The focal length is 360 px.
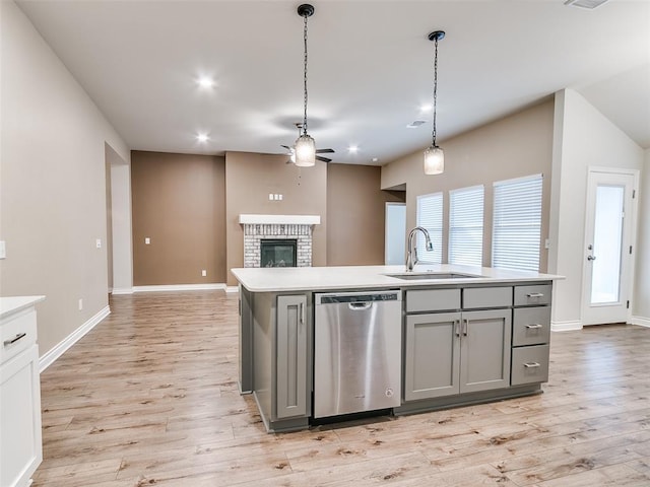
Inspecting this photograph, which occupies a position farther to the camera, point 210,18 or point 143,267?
point 143,267

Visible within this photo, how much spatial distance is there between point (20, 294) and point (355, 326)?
2.52 metres

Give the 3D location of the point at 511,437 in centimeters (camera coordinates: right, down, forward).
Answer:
(109, 114, 211)

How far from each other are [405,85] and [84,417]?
14.0 feet

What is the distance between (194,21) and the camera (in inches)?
115

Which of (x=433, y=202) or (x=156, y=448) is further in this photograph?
(x=433, y=202)

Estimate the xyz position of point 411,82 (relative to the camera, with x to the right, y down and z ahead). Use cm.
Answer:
(98, -182, 409)

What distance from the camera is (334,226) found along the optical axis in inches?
352

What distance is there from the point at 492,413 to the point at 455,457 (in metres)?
0.66

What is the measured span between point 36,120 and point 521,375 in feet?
14.3

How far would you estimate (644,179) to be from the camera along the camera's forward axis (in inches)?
192

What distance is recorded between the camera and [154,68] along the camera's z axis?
3.71 m

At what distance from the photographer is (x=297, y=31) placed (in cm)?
308

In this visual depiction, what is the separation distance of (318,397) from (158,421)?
1.03 meters

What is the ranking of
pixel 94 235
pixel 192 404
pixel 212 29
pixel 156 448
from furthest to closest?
pixel 94 235 > pixel 212 29 > pixel 192 404 > pixel 156 448

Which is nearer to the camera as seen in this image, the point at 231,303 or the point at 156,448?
the point at 156,448

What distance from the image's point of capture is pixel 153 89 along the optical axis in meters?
4.25

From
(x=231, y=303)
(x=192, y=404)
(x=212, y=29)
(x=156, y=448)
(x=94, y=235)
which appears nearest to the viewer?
(x=156, y=448)

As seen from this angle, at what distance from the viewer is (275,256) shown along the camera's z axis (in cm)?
755

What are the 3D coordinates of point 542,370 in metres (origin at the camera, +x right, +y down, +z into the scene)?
(1.61, 0.94, 2.66)

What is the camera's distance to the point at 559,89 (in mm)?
4316

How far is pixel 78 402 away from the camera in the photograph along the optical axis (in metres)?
2.51

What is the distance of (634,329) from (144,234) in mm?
8312
